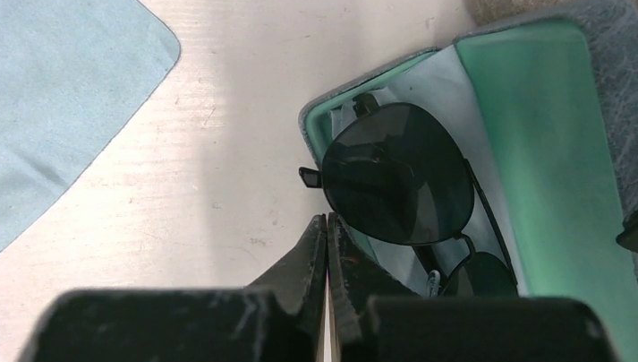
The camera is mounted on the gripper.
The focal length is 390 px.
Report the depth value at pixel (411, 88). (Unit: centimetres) Around 15.0 centimetres.
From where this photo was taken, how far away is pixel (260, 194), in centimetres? Around 16.9 centimetres.
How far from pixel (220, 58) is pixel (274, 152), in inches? Around 1.7 inches.
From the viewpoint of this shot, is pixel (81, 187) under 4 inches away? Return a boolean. False
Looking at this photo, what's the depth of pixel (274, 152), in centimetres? Around 16.5 centimetres.
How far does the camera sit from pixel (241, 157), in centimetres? Around 16.3 centimetres.
